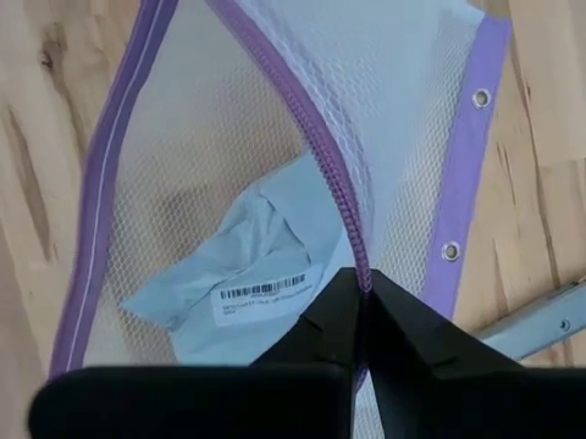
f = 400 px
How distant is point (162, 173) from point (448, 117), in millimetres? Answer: Estimated: 189 mm.
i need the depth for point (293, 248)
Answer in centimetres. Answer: Approximately 22.4 cm.
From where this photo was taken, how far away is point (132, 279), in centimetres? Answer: Somewhere near 24.9 cm.
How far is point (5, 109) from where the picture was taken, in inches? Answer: About 9.8 in.
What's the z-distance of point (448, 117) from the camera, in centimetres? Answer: 25.8 cm or so.
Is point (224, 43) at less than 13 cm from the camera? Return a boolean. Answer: False
